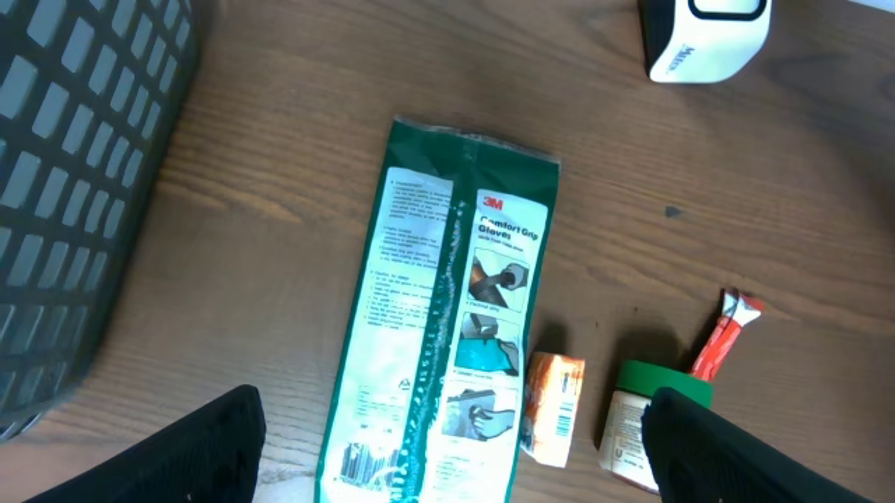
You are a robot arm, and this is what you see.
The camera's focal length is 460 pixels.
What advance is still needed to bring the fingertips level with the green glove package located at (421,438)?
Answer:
Approx. 0.152 meters.
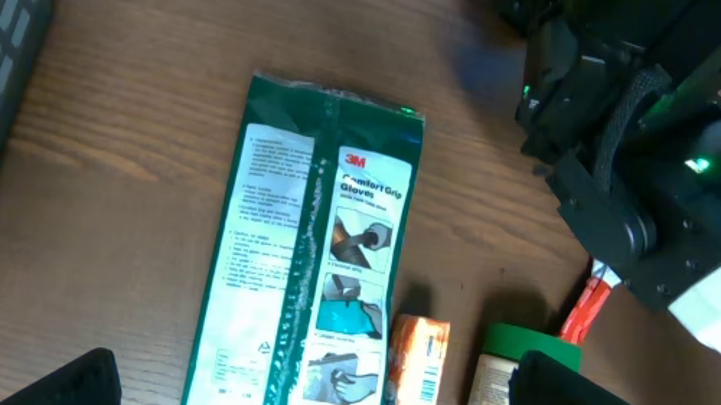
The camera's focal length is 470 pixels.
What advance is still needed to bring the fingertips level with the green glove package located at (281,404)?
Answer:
Approx. 0.152 meters.
